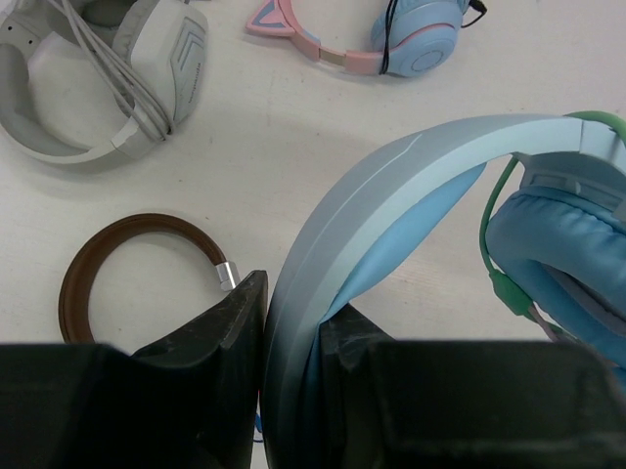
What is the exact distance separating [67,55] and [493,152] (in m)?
0.451

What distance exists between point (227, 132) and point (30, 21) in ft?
0.667

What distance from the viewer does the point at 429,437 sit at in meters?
0.029

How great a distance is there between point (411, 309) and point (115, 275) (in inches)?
11.76

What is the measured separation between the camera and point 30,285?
364mm

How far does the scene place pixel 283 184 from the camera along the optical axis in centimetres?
40.3

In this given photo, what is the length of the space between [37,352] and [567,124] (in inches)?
5.39

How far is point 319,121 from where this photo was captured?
0.416 m

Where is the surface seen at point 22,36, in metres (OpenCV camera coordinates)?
(-0.269, -0.192, 0.362)

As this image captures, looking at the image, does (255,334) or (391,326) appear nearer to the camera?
(255,334)

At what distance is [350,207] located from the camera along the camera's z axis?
3.84 inches

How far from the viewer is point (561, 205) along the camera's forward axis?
0.145 meters

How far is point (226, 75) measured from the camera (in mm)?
412

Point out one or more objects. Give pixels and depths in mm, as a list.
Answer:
- padded earcup [572, 255]: 147 mm

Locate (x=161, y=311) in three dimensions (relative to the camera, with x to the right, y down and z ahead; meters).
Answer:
(-0.140, 0.071, 0.373)

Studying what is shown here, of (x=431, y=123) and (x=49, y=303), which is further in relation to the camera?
(x=431, y=123)

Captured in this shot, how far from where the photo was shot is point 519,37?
0.457 metres

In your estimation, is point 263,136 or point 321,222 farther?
point 263,136
